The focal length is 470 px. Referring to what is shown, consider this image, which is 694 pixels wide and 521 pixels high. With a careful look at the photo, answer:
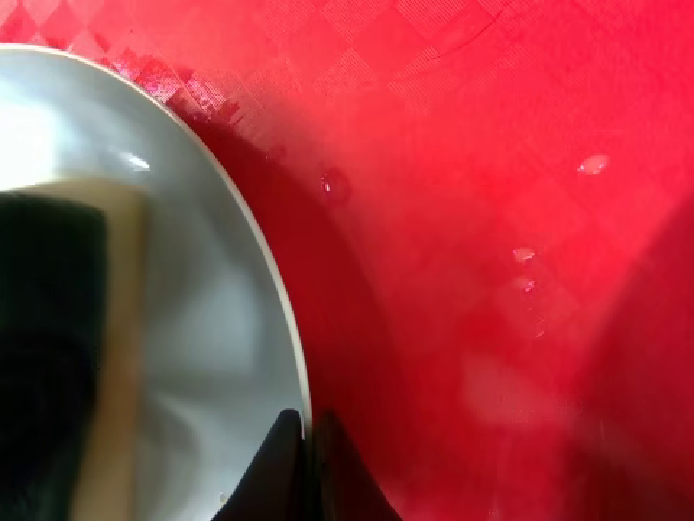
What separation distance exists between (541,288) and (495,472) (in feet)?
0.129

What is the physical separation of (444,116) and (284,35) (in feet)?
0.146

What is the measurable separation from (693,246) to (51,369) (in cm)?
13.6

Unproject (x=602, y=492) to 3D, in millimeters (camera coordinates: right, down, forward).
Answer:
(50, 46, 96)

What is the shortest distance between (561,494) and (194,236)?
98 mm

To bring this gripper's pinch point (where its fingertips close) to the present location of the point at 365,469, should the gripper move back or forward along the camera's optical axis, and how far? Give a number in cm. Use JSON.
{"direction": "back", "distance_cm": 2.6}

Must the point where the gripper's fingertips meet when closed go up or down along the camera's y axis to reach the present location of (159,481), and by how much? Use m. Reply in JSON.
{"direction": "down", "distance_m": 0.023}

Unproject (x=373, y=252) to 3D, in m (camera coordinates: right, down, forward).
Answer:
(0.006, -0.002, 0.107)

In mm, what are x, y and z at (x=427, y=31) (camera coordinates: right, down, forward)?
(18, -51, 106)

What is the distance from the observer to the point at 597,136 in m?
0.097

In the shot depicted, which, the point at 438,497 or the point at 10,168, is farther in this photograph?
the point at 10,168

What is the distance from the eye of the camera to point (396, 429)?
4.13 inches

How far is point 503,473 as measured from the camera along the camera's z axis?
0.100 m

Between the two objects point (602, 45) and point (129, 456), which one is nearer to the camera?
point (602, 45)

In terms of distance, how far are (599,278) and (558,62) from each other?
4.5cm

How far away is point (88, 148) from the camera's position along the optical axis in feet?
0.401

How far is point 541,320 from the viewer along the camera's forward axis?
9.9 cm

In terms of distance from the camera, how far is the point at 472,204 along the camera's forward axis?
10.2cm

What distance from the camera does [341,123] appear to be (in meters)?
0.109

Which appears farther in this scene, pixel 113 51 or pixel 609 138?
pixel 113 51

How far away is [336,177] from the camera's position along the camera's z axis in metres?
0.109

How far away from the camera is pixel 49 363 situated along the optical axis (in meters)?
0.101

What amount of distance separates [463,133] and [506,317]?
40 millimetres

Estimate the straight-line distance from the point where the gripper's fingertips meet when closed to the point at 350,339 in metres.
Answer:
0.023

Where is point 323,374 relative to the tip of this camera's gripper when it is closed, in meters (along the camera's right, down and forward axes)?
(0.002, -0.008, 0.015)
